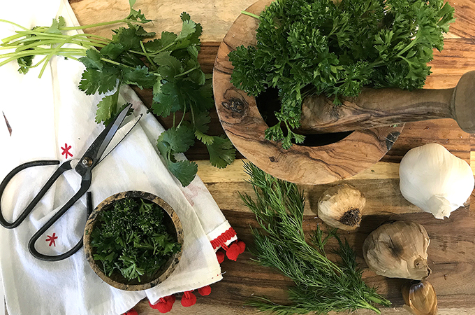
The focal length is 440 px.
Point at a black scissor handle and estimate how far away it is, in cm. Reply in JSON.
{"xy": [54, 220], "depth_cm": 37.5}
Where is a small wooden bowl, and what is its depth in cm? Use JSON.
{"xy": [119, 277], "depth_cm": 35.4}
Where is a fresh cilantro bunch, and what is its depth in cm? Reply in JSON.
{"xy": [167, 86], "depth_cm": 34.2}
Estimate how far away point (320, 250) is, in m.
0.40
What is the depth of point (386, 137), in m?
0.31
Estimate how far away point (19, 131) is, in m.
0.39
